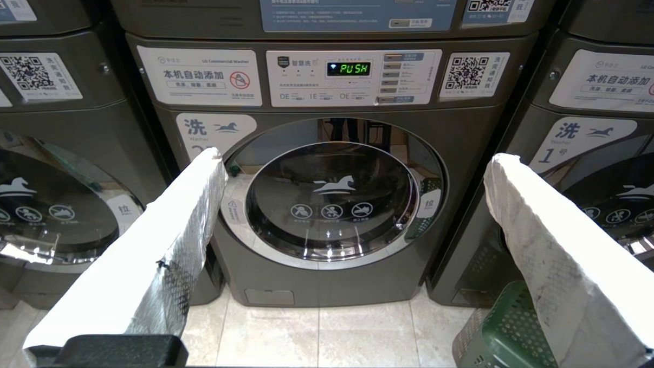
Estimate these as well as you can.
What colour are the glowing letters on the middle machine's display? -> Green.
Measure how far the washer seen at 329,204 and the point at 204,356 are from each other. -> It comes to 0.706 meters.
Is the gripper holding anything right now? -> No, the space between its two white-covered fingers is empty.
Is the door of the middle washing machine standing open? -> No, it's closed.
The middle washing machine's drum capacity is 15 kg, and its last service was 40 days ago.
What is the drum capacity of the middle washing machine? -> The middle washing machine's drum capacity is 15 kg.
